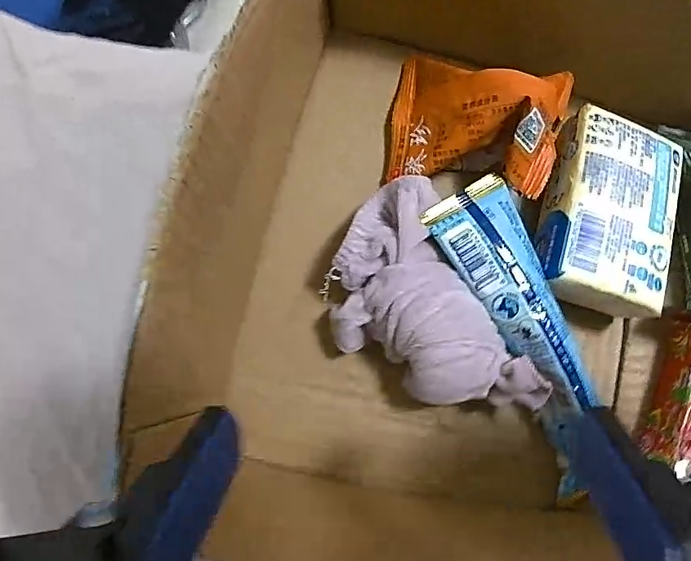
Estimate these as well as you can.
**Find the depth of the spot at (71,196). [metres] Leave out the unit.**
0.273

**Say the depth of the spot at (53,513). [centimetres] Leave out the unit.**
23.9

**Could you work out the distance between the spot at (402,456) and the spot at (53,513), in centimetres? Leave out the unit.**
21.2

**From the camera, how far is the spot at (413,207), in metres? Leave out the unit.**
0.224

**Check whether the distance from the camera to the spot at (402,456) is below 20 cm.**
No

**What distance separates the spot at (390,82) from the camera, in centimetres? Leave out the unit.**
27.9

